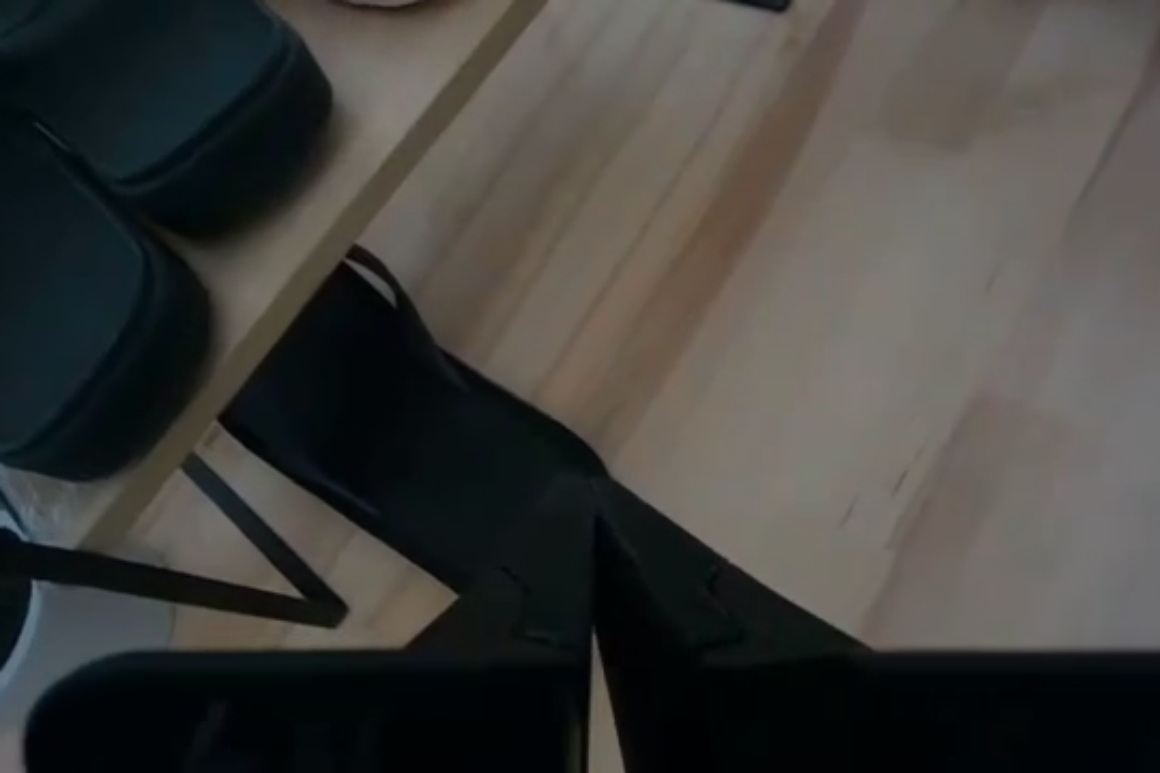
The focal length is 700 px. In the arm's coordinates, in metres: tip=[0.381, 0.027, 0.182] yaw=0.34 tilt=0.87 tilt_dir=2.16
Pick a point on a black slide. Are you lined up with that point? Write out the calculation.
Black slide: at (9, 293)
Spot straight below the gripper: (687, 658)
Gap right in the image ≈ -0.176 m
Gap up in the image ≈ 0.089 m
Image right, in the arm's axes = (cos(yaw), sin(yaw)) = (cos(0.34), sin(0.34)) = (0.943, 0.333)
Image up, in the arm's axes = (-sin(yaw), cos(yaw)) = (-0.333, 0.943)
Move = gap right × image right + gap up × image up = -0.176 × (0.943, 0.333) + 0.089 × (-0.333, 0.943) = (-0.196, 0.025) m
Goal = tip + move = (0.381, 0.027) + (-0.196, 0.025) = (0.185, 0.052) m
Distance to move = √((-0.196)² + 0.025²) = 0.198 m
Lined up (within 0.02 m)? 0.198 ≥ 0.02, so no
